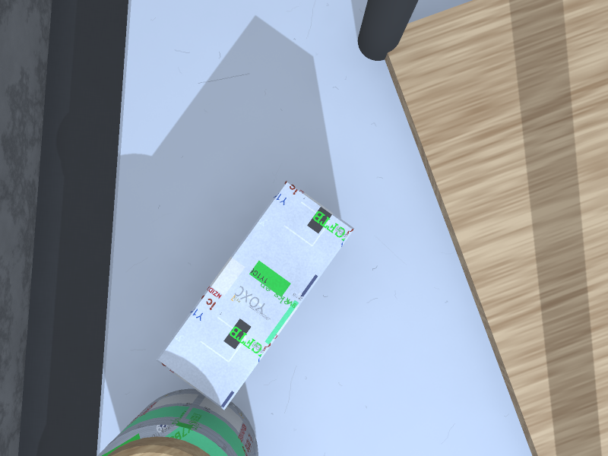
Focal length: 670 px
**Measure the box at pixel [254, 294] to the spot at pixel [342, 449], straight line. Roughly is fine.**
Looks like 4 inches.

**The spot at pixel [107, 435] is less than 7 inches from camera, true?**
No.

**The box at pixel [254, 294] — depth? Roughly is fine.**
Approximately 10 inches.

